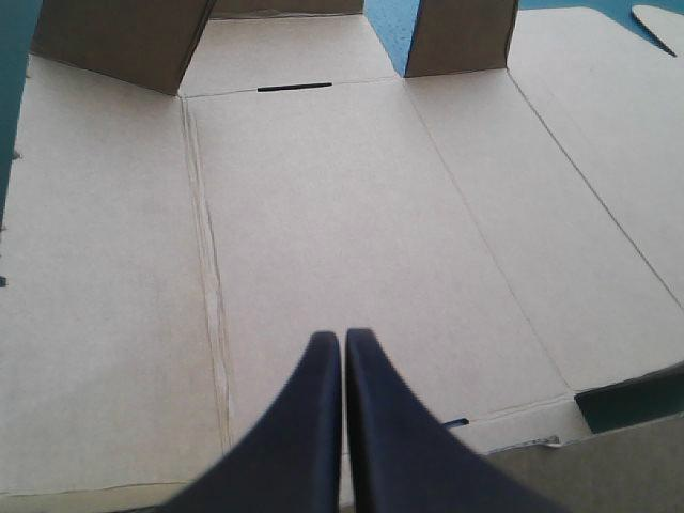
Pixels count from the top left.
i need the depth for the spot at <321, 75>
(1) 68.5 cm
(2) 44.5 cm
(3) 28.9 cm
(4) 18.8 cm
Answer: 2
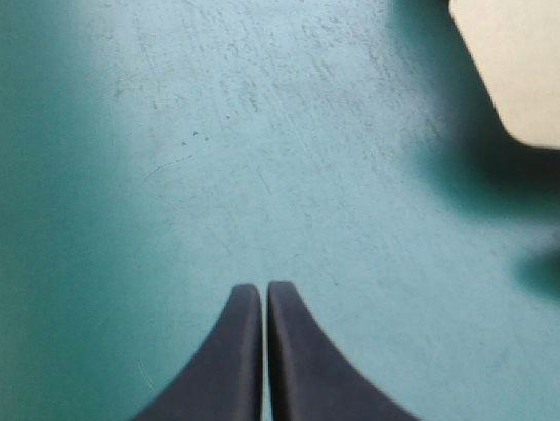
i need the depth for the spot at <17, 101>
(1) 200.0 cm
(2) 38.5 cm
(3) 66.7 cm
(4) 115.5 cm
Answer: 2
